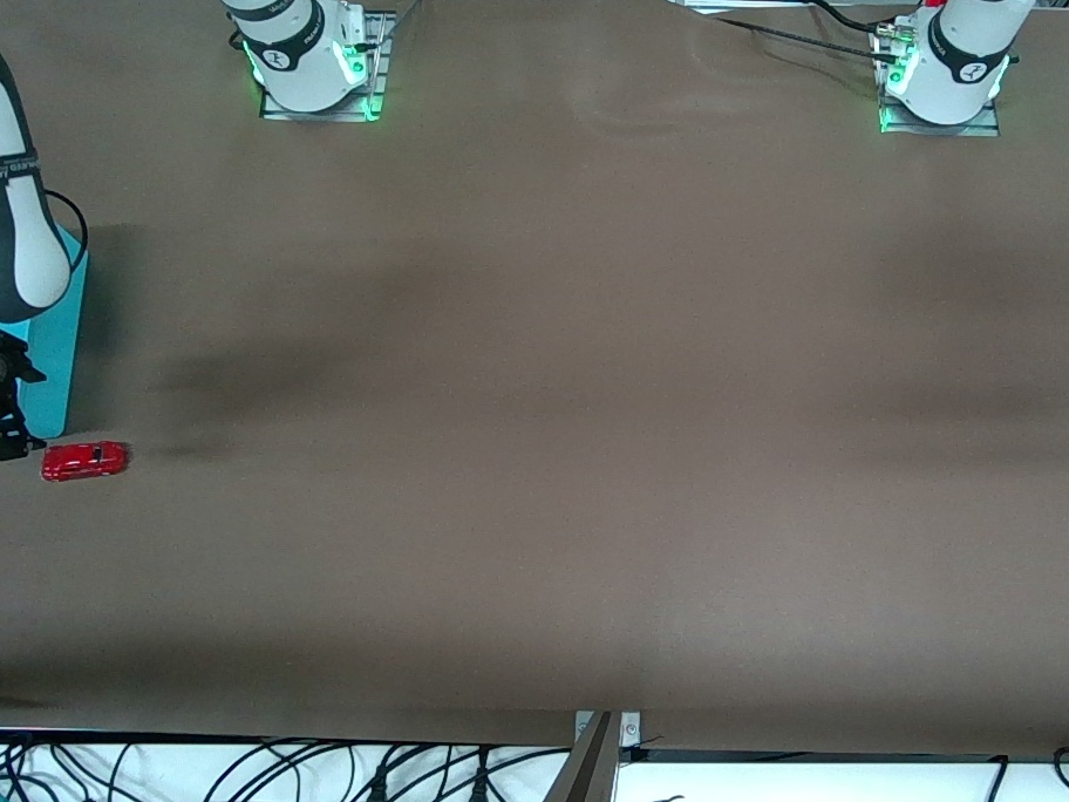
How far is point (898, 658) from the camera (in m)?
0.99
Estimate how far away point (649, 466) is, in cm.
106.7
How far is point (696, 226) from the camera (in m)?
1.19
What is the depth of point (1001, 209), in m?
1.19
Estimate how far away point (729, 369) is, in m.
1.11
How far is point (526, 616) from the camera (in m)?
1.00
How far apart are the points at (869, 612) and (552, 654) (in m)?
0.42
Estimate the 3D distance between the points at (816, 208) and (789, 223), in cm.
5.1
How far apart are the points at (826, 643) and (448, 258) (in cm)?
77.2
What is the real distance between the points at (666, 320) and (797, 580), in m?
0.41
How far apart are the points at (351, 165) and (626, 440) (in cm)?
63.2
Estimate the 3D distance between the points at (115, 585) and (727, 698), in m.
0.82
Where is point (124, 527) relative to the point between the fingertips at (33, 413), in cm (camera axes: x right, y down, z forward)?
6.8, 15.8, 7.4
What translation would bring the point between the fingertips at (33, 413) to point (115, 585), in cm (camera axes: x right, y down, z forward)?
7.3, 23.1, 4.7
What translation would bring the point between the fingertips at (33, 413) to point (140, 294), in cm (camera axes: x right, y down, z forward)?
1.7, -17.2, 18.8
